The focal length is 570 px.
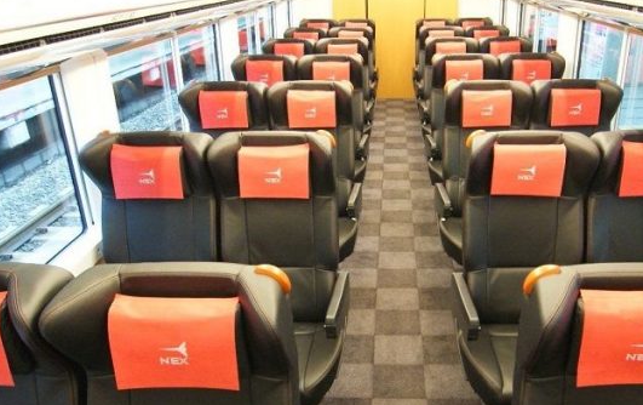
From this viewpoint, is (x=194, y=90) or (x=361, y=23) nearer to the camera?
(x=194, y=90)

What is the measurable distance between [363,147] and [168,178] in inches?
102

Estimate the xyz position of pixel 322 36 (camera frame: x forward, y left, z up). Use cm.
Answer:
(826, -7, 224)

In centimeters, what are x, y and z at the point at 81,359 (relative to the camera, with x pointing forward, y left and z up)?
(148, 58, -39)

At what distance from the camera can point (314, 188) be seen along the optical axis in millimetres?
2708

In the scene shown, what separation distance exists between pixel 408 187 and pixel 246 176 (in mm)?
3606

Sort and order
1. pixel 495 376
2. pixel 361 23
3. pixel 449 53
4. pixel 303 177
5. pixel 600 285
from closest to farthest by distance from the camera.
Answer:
pixel 600 285 → pixel 495 376 → pixel 303 177 → pixel 449 53 → pixel 361 23

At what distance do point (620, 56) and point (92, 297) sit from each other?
4664mm

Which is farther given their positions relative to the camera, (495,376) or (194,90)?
(194,90)

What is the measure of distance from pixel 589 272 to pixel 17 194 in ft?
26.8

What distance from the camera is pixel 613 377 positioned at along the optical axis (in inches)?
50.4

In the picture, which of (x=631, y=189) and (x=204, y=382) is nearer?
(x=204, y=382)

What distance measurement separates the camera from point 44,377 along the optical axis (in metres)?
1.55

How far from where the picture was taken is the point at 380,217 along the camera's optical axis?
5.30 meters

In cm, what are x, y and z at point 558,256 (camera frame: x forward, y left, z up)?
(259, -114, -26)

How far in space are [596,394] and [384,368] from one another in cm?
195

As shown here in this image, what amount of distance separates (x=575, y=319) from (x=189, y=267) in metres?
0.95

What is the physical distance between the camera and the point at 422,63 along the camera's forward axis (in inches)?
292

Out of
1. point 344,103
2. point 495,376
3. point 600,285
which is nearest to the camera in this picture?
point 600,285

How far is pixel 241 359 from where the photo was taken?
1.42 m

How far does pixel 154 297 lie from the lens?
1.45 m

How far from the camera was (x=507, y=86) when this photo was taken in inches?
152

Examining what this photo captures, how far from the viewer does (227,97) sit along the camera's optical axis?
4098 millimetres
